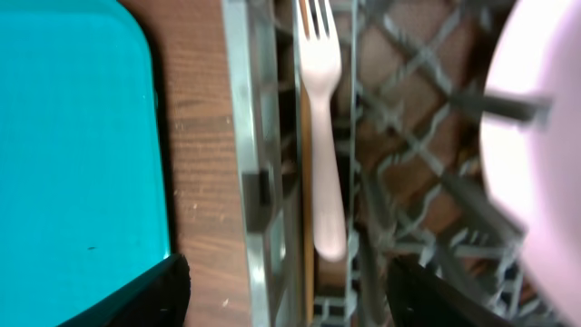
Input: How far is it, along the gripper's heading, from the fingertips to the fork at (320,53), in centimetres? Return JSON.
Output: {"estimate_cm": 10.7}
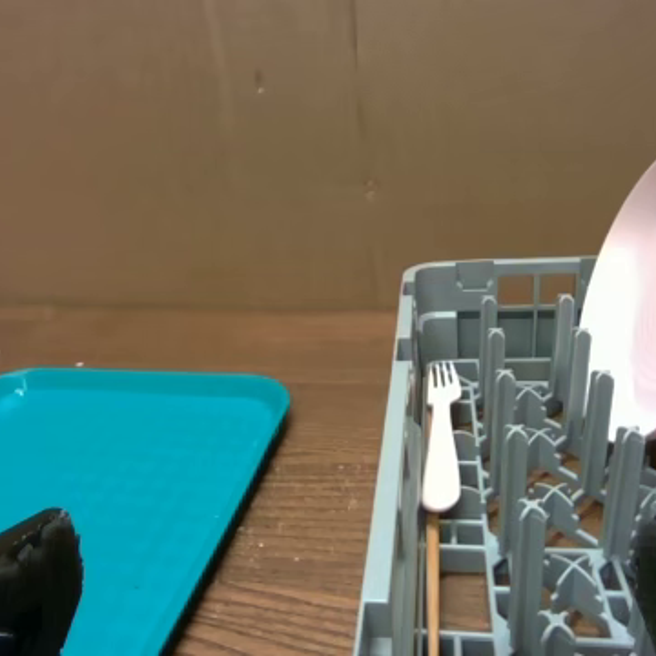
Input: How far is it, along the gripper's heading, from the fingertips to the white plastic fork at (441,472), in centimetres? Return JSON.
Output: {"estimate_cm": 20.7}
